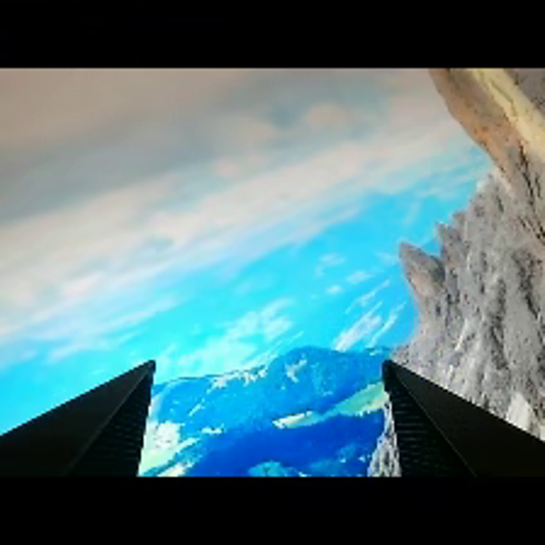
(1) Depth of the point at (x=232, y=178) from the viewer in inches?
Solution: 23.4 inches
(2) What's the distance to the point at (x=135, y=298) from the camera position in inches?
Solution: 21.6 inches
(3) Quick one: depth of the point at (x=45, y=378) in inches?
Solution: 20.5 inches
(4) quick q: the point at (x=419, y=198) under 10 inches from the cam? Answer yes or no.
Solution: no
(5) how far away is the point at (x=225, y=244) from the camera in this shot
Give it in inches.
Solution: 22.3 inches
